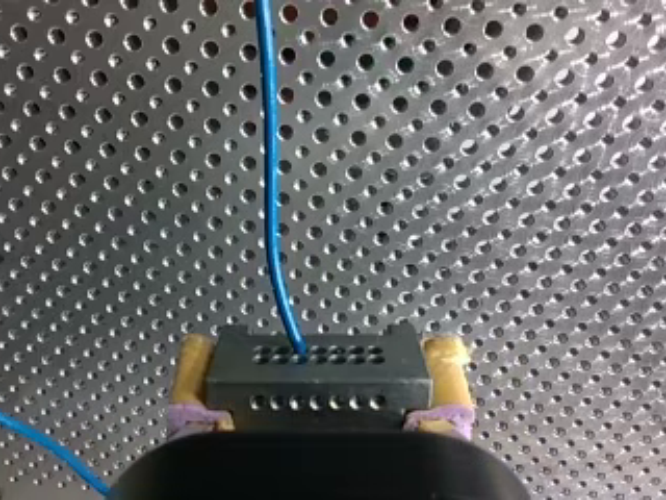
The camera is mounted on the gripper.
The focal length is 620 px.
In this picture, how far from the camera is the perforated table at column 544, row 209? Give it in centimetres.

Roughly 35.9 centimetres.

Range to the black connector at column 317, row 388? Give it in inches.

Depth: 4.3 inches.

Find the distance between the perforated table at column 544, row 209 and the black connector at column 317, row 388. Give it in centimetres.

About 28.1 centimetres, straight-line.

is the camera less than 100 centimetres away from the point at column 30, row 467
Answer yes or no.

yes

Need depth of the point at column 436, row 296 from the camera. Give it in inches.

Depth: 15.4 inches.

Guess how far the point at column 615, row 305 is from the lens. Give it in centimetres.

It's 38.6 centimetres away.

